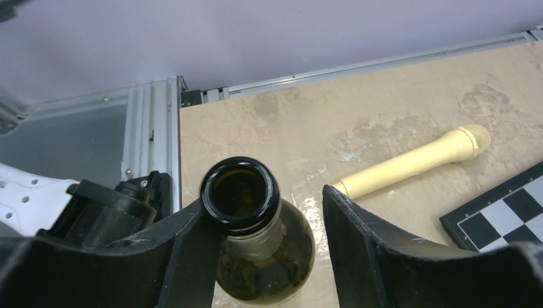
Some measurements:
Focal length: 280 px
Depth to the spot at pixel (88, 74), please. No need to be exact. 47 centimetres
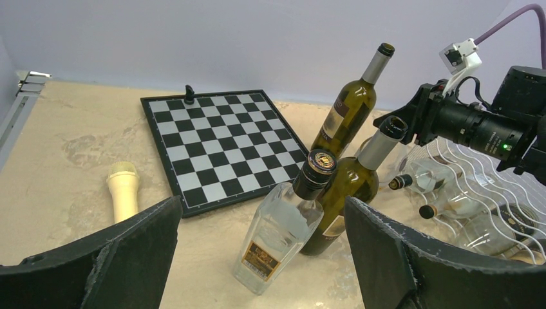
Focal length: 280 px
Depth to the spot at pixel (100, 185), please. No need to be exact. 47 centimetres
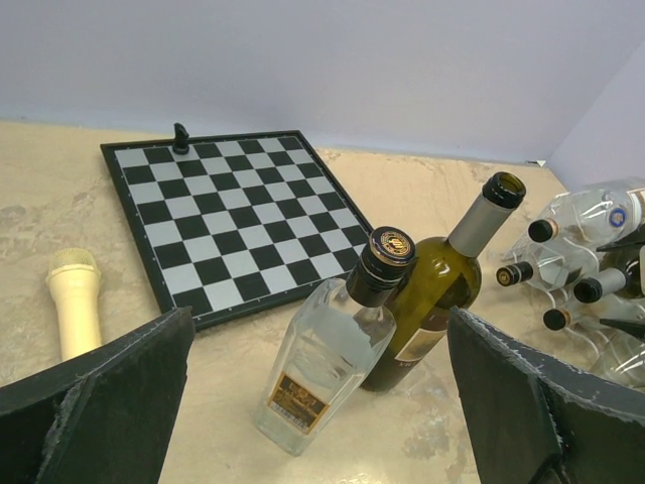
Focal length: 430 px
Depth to the spot at pixel (14, 26), please. No need to be exact. 56 centimetres
